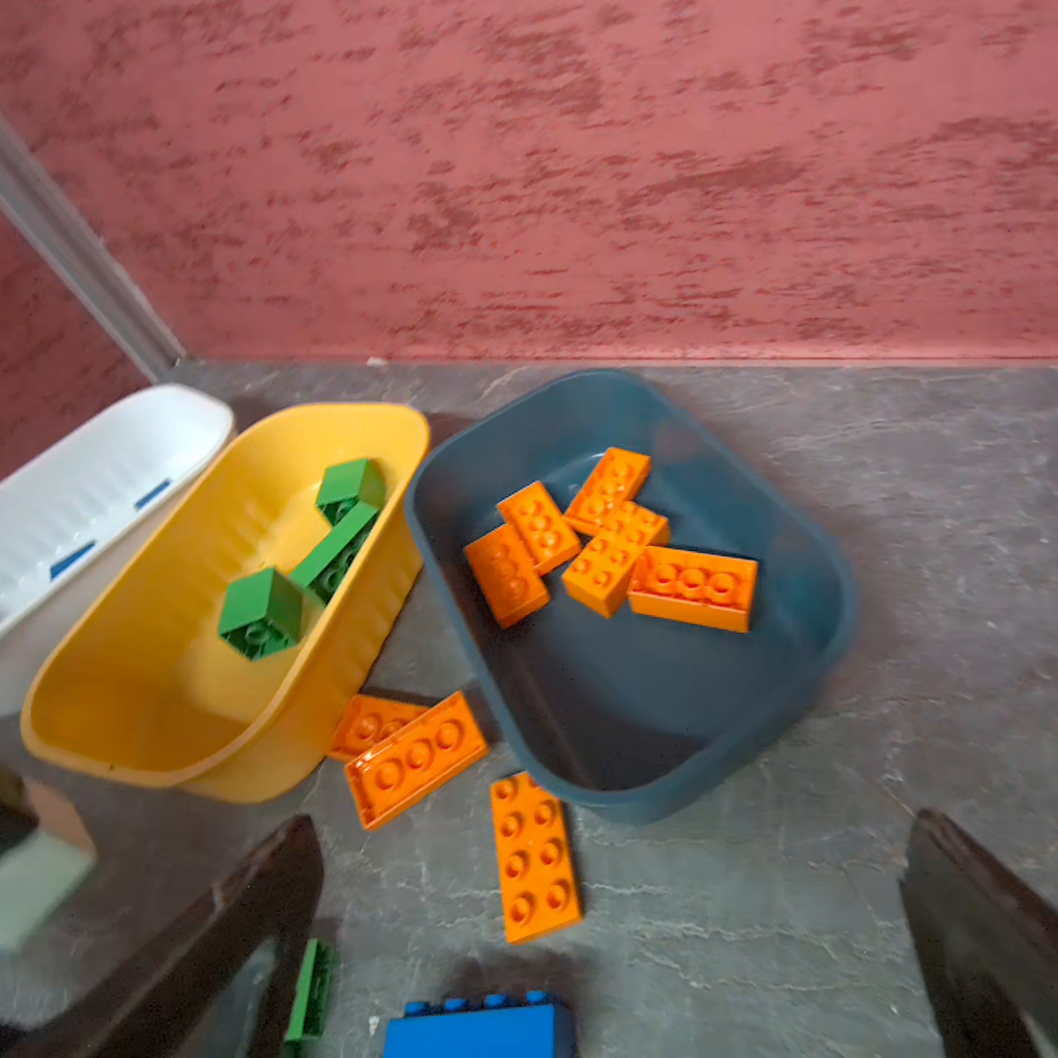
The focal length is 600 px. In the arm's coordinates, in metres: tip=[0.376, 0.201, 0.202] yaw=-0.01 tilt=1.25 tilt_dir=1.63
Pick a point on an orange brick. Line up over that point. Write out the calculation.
Orange brick: pixel (533, 853)
Where the gripper would land: (710, 1015)
Gap right in the picture ~ -0.070 m
Gap up in the picture ~ 0.055 m
Picture right, in the arm's axes = (cos(yaw), sin(yaw)) = (cos(-0.01), sin(-0.01)) = (1.000, -0.010)
Picture up, in the arm's axes = (-sin(yaw), cos(yaw)) = (0.010, 1.000)
Move = gap right * picture right + gap up * picture up = -0.070 * (1.000, -0.010) + 0.055 * (0.010, 1.000) = (-0.069, 0.056) m
Goal = tip + move = (0.376, 0.201) + (-0.069, 0.056) = (0.307, 0.257) m
Distance to move = sqrt((-0.069)**2 + 0.056**2) = 0.089 m
Lined up before the move (within 0.02 m)? 0.089 >= 0.02, so no
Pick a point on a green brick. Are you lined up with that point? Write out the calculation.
Green brick: pixel (351, 482)
Where the gripper would land: (710, 1015)
Gap right in the picture ~ -0.208 m
Gap up in the picture ~ 0.280 m
Picture right, in the arm's axes = (cos(yaw), sin(yaw)) = (cos(-0.01), sin(-0.01)) = (1.000, -0.010)
Picture up, in the arm's axes = (-sin(yaw), cos(yaw)) = (0.010, 1.000)
Move = gap right * picture right + gap up * picture up = -0.208 * (1.000, -0.010) + 0.280 * (0.010, 1.000) = (-0.205, 0.282) m
Goal = tip + move = (0.376, 0.201) + (-0.205, 0.282) = (0.171, 0.483) m
Distance to move = sqrt((-0.205)**2 + 0.282**2) = 0.349 m
Lined up (within 0.02 m)? 0.349 >= 0.02, so no
